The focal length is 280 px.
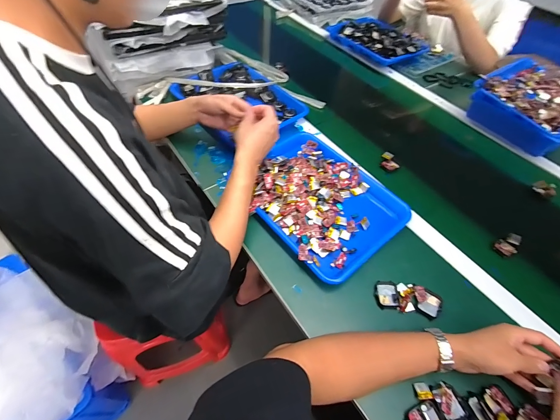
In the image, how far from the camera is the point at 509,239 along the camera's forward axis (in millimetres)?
523

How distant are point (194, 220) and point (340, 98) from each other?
1.334 m

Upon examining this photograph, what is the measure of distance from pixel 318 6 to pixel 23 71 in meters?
1.144

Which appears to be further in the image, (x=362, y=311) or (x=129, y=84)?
(x=129, y=84)

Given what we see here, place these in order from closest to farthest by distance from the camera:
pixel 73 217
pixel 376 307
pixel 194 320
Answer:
pixel 73 217
pixel 194 320
pixel 376 307

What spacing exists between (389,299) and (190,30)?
0.777 m

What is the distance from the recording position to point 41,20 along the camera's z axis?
302 mm

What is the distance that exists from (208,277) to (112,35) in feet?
2.094

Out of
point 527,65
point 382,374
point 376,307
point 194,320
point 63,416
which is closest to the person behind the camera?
point 382,374

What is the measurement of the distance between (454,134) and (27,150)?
91.8 centimetres

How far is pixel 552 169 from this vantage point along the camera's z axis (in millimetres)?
651

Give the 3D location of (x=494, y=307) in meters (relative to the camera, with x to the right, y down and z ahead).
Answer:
(0.361, 0.164, 0.452)

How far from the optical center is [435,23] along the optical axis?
103.5cm

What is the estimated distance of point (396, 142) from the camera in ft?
4.001

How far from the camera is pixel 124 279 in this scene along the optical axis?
1.086 ft

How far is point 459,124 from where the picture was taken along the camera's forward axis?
2.477ft

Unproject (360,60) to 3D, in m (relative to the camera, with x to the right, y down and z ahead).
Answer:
(0.283, -0.516, 0.967)

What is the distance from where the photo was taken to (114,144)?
0.922ft

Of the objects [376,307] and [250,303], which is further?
[250,303]

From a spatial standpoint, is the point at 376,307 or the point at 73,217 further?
the point at 376,307

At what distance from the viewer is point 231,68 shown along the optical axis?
32.43 inches

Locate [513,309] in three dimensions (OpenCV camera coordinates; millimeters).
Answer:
(408, 174, 467)

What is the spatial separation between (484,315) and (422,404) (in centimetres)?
17.7
